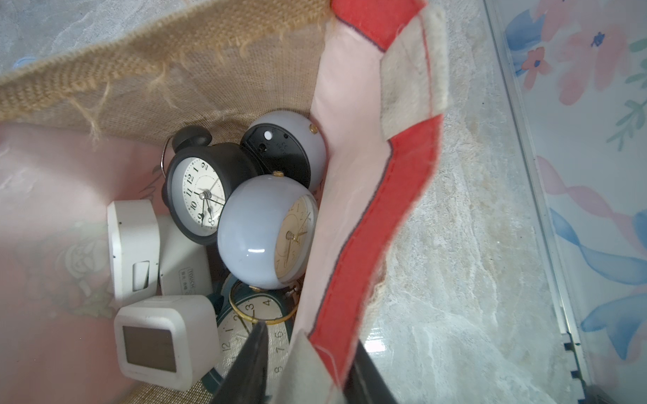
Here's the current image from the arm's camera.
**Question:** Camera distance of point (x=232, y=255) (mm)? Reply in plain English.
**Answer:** The scene depth at point (x=232, y=255) is 175mm.

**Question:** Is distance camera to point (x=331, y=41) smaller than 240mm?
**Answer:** Yes.

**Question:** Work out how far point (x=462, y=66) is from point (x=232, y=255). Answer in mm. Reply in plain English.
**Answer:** Measured point to point, point (x=462, y=66) and point (x=232, y=255) are 374mm apart.

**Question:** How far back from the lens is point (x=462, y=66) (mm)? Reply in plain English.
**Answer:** The distance between the lens and point (x=462, y=66) is 338mm.

